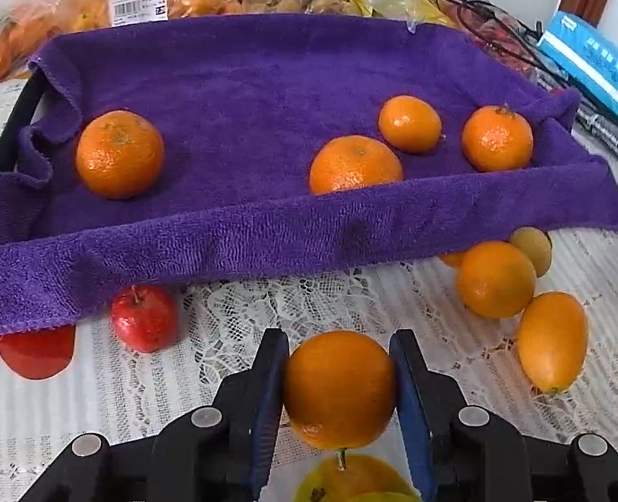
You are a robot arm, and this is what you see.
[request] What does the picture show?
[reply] A black gripper holds an orange fruit over a lace-patterned tablecloth, in front of a tray lined with a purple towel and holding more orange fruits.
[request] Which would the camera see as farther away: the point at (202, 379) or the point at (462, 117)?
[reply] point at (462, 117)
[request] Camera-wise, the small yellowish fruit @ (534, 245) or the small red fruit @ (145, 318), which is closer?
[reply] small red fruit
[request] Hey, which is nearer the camera, the point at (33, 313) or the purple towel @ (247, 97)?
[reply] point at (33, 313)
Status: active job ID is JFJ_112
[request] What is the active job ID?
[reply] The active job ID is JFJ_112.
